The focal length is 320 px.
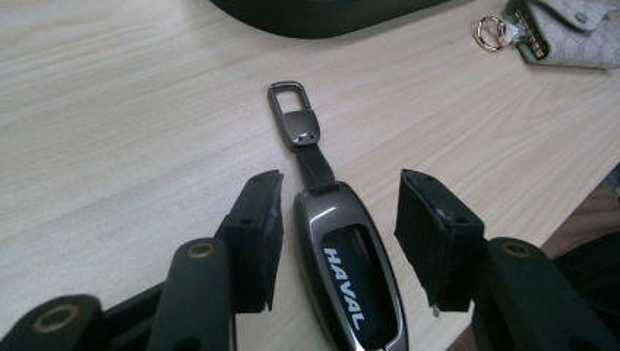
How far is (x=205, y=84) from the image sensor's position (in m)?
0.172

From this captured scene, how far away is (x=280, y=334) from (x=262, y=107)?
115mm

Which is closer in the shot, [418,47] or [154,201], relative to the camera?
[154,201]

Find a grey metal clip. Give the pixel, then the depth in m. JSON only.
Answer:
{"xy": [293, 113], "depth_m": 0.173}

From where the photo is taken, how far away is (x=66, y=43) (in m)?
0.158

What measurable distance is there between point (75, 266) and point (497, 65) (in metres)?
0.302

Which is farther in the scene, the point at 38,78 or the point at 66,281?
the point at 38,78

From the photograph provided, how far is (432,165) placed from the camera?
0.197 meters

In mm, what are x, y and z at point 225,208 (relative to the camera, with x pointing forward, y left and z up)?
(153, 41, -16)

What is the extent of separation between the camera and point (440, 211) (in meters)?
0.079

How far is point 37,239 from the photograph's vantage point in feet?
0.416

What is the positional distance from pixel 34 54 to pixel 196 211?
0.357 ft

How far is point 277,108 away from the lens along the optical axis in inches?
6.79

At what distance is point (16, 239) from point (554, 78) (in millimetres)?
371

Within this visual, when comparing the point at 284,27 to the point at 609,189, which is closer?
the point at 284,27

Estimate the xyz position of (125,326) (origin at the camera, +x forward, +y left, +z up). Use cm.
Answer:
(6.4, 3.8, -3.1)

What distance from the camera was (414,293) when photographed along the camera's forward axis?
165 mm

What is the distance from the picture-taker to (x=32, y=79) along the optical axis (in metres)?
0.147
